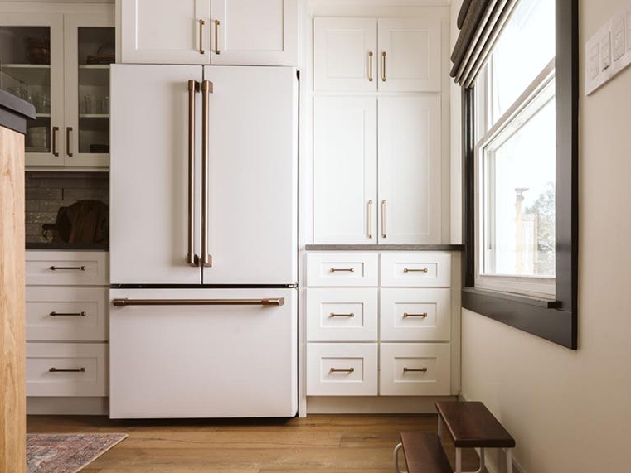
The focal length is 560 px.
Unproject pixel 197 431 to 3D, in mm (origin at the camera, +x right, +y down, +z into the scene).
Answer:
(-529, 889, 2614)

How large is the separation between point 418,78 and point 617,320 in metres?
2.23

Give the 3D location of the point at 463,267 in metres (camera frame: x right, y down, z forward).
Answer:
(0.73, 0.15, 2.68)

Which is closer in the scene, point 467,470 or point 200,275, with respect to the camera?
point 467,470

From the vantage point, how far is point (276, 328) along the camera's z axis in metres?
2.66

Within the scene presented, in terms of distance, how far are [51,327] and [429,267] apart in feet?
6.08

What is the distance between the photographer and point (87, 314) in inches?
111

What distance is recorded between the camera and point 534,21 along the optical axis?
171cm

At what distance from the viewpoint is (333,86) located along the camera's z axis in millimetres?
3031

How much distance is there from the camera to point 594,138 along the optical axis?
1123mm

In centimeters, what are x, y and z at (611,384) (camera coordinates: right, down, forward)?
(57, 29, 102)

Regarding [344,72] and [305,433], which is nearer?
[305,433]

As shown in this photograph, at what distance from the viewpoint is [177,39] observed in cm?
275

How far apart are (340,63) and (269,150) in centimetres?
73

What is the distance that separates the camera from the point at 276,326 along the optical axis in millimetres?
2655

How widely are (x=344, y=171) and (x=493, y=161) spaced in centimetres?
88

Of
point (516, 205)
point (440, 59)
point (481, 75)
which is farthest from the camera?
point (440, 59)

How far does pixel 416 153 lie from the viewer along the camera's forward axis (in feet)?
9.81

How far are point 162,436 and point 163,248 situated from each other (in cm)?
85

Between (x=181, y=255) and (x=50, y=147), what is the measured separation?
3.46 feet

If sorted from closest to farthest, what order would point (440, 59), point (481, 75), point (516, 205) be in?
1. point (516, 205)
2. point (481, 75)
3. point (440, 59)

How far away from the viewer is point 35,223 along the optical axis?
3.37m
